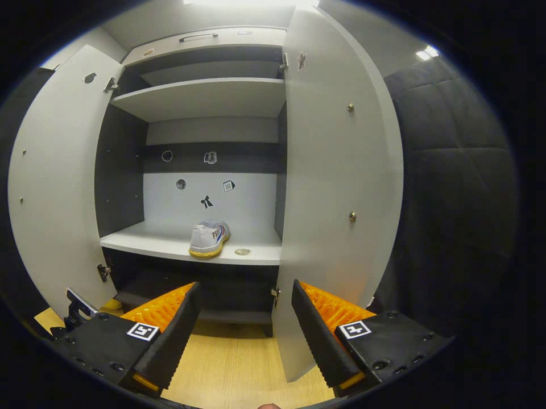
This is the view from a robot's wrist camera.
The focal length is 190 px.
Looking at pixel 217,318 and the cabinet seen at 205,130, what sits nearer the lens is pixel 217,318.
Looking at pixel 352,121 and the shelf seen at 173,244, what sits nearer the lens is pixel 352,121.
Looking at pixel 362,178 and pixel 394,169, what sits nearer the lens is pixel 394,169.
Looking at pixel 176,294 and pixel 157,278, what sits nearer the lens is pixel 176,294.
